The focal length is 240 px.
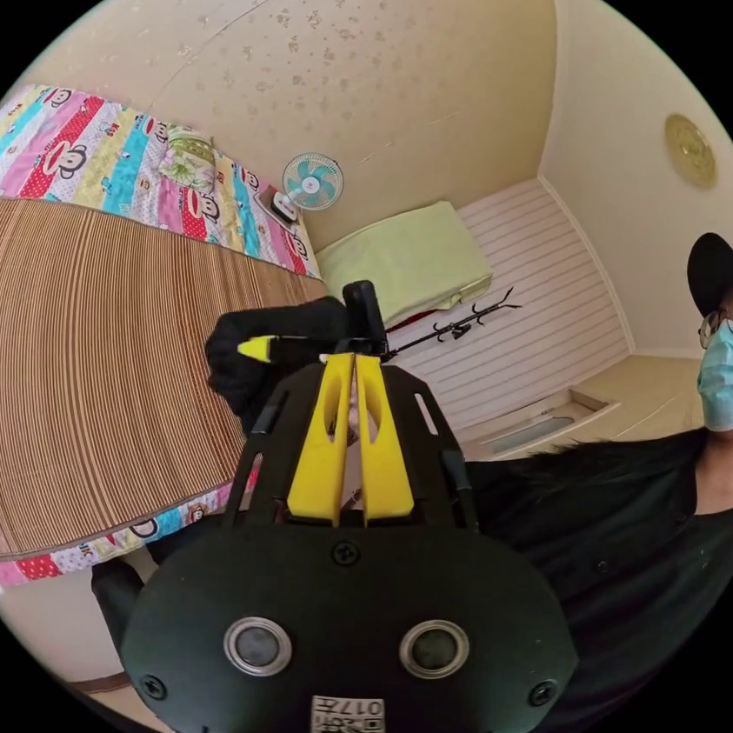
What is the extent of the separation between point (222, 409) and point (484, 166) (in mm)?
2801

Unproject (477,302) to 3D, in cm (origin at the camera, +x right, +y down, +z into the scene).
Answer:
(115.9, -66.3, 233.9)

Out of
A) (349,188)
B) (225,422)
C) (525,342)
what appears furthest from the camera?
(525,342)

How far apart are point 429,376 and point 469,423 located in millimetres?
686

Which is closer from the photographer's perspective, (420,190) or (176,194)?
(176,194)

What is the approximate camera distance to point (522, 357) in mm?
2283

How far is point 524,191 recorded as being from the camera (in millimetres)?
2018

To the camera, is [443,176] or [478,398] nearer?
[443,176]

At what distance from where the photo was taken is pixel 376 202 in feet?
6.201

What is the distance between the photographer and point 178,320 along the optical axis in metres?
0.549

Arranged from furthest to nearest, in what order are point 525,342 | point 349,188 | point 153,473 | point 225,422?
point 525,342
point 349,188
point 225,422
point 153,473

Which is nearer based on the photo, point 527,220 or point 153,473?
point 153,473

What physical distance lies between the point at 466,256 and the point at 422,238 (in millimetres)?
461

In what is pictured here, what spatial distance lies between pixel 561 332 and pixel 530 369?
527 millimetres

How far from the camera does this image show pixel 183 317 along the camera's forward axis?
565 mm

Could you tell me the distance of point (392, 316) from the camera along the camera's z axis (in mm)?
2229

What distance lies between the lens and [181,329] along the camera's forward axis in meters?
0.551

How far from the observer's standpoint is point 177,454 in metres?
0.431

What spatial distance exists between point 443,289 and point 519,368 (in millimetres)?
1182

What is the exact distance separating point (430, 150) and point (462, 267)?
1090 mm

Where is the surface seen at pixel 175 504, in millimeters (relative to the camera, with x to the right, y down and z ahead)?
(-405, 297, 372)

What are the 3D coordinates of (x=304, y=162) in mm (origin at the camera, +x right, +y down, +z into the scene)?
(-346, -1171, 1079)

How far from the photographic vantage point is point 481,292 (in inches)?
90.96
